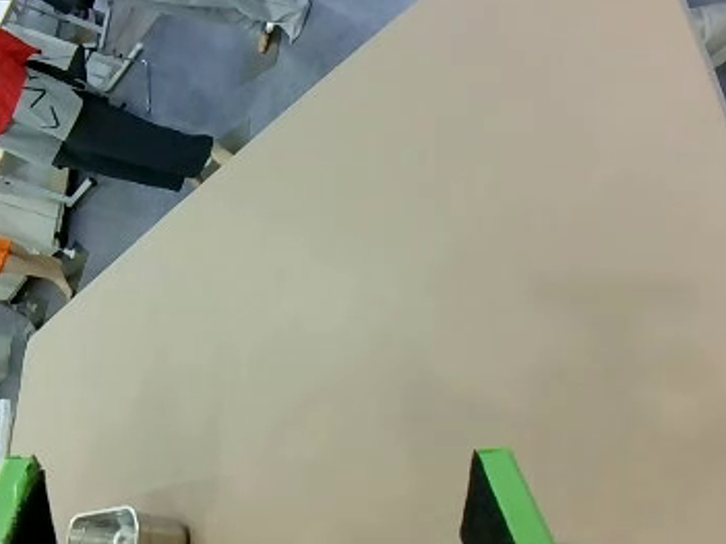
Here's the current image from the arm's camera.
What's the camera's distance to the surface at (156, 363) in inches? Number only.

30.3

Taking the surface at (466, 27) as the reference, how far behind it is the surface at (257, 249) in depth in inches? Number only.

6.0

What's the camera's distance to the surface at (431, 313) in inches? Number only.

18.5

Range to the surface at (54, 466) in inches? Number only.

37.5

